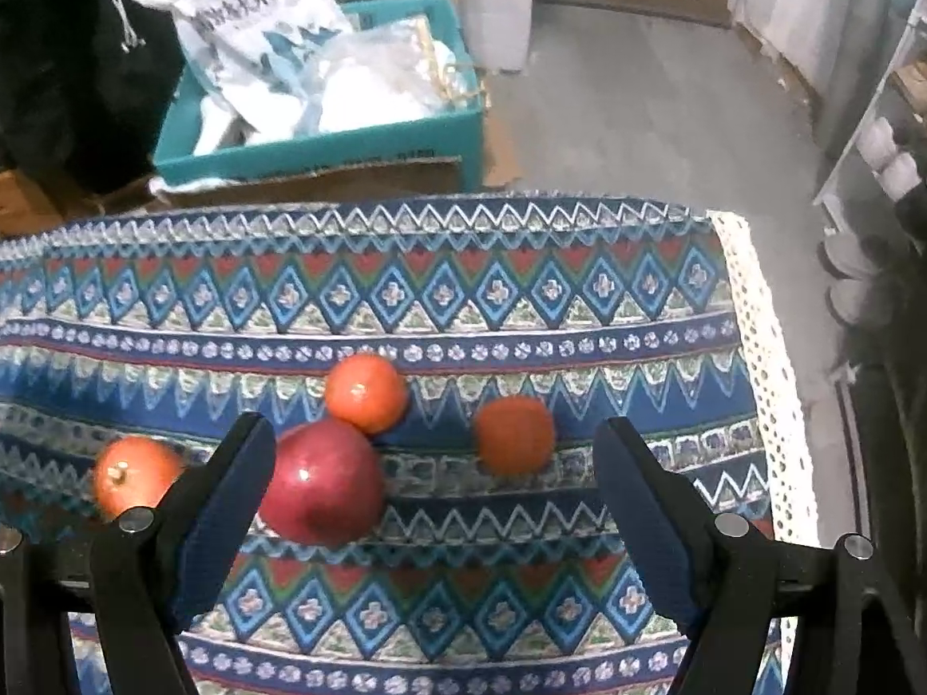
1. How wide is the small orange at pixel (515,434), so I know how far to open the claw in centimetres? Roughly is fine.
4
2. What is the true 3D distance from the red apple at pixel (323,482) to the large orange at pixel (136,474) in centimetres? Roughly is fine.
11
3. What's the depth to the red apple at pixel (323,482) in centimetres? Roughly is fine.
21
